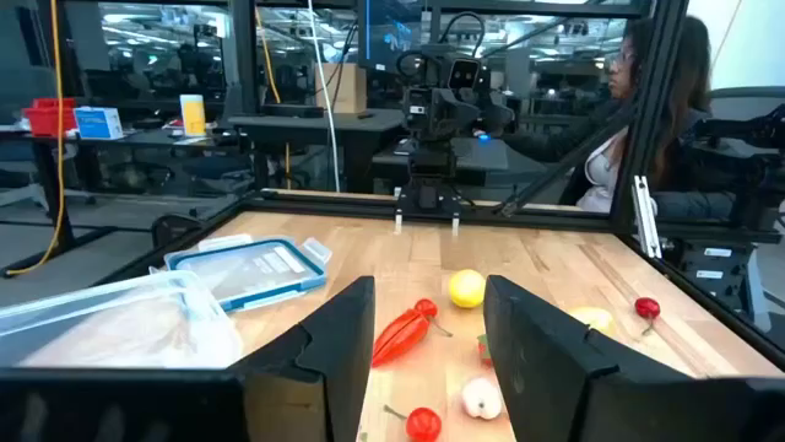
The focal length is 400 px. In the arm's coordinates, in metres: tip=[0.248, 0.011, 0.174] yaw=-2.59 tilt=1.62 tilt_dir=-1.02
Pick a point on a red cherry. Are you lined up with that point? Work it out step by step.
Red cherry: at (423, 422)
Spot straight below the gripper: below the picture
Gap right in the picture ≈ 0.018 m
Gap up in the picture ≈ 0.131 m
Picture right, in the arm's axes = (cos(yaw), sin(yaw)) = (cos(-2.59), sin(-2.59)) = (-0.852, -0.524)
Picture up, in the arm's axes = (-sin(yaw), cos(yaw)) = (0.524, -0.852)
Move = gap right * picture right + gap up * picture up = 0.018 * (-0.852, -0.524) + 0.131 * (0.524, -0.852) = (0.053, -0.121) m
New position = tip + move = (0.248, 0.011) + (0.053, -0.121) = (0.301, -0.110) m
Distance to move = sqrt(0.053^2 + (-0.121)^2) = 0.132 m
Lined up (within 0.02 m)? 0.132 >= 0.02, so no
